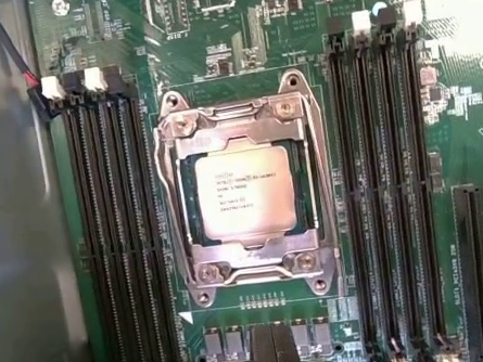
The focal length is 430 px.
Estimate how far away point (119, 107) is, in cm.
20.0
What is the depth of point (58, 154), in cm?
20.6
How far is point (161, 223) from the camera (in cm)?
20.6
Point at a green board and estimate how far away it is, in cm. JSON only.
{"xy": [434, 224], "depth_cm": 18.7}
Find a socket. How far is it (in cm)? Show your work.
Location: (248, 186)
Endpoints: (232, 102), (262, 282)
Size in the image = √((262 − 232)² + (282 − 102)²) = 182 px
True size ≈ 8.3 cm
Distance = focal length × true size / size in the image = 430 × 8.3 / 182 = 19.6 cm
